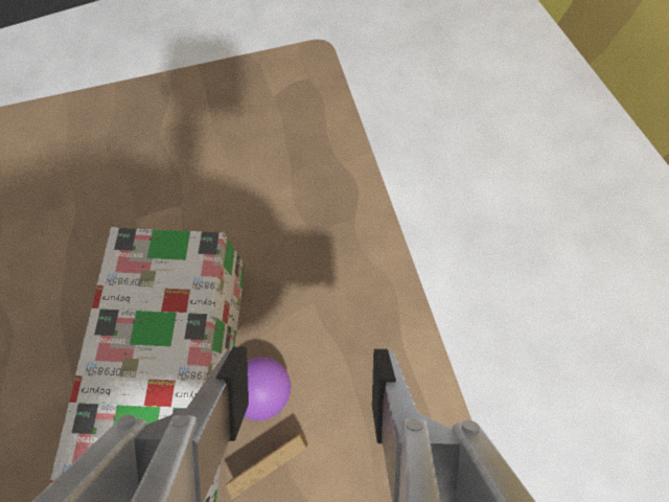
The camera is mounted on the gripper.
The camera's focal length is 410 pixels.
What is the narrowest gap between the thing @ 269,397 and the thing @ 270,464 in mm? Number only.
18
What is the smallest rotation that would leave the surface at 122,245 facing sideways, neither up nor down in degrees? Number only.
90
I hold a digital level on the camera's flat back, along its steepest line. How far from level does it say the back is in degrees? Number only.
19
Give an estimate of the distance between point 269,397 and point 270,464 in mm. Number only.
41
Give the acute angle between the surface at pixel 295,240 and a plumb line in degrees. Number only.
90
